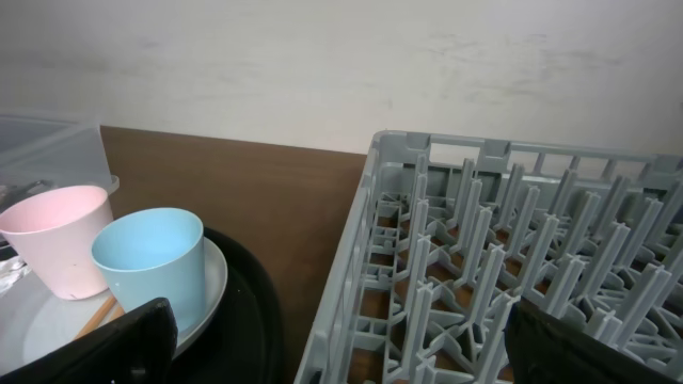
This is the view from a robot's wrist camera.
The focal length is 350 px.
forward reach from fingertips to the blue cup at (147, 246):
170 mm
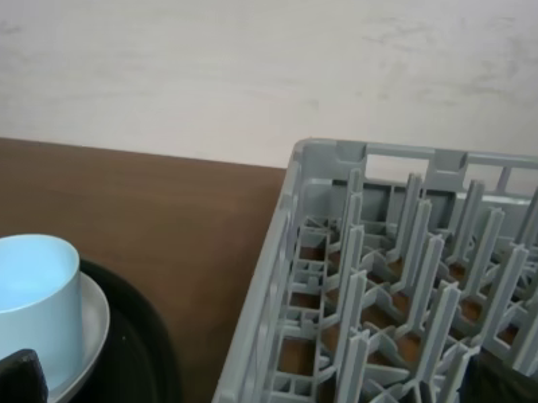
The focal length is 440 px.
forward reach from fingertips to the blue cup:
171 mm
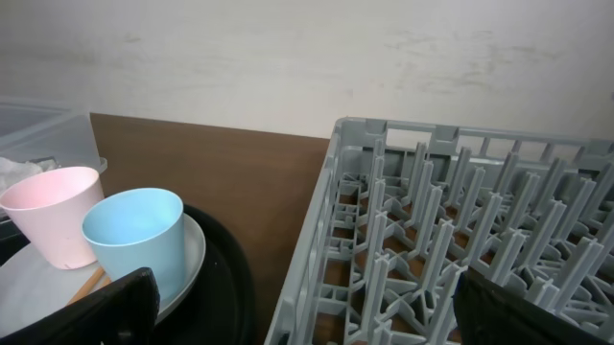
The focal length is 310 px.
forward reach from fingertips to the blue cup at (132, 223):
170 mm
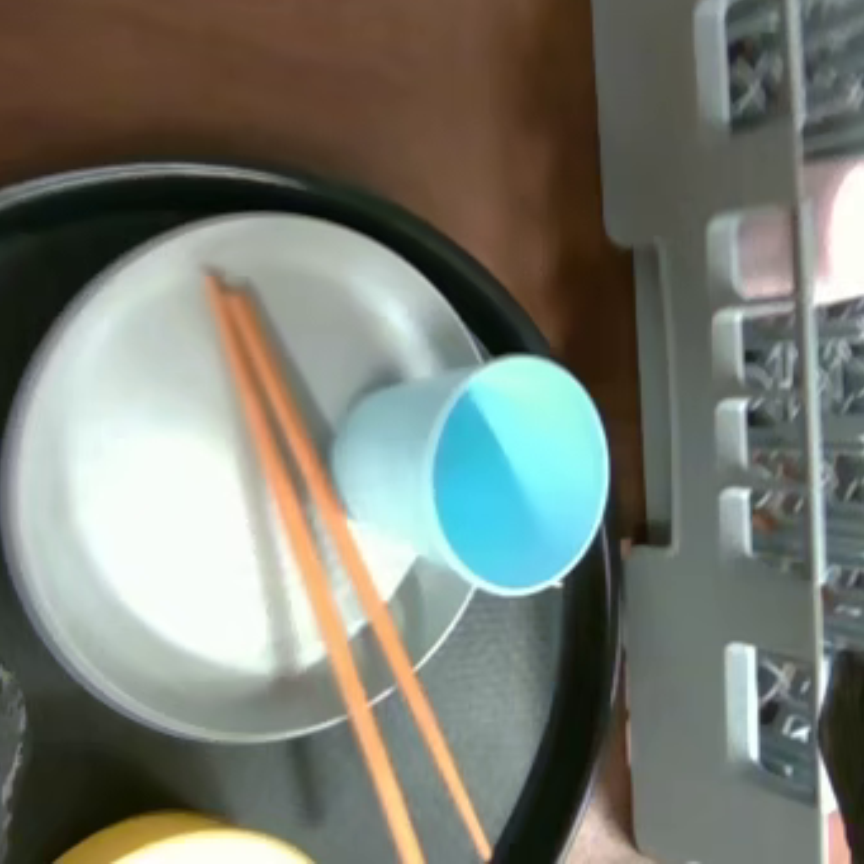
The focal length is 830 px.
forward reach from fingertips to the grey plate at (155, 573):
162 mm
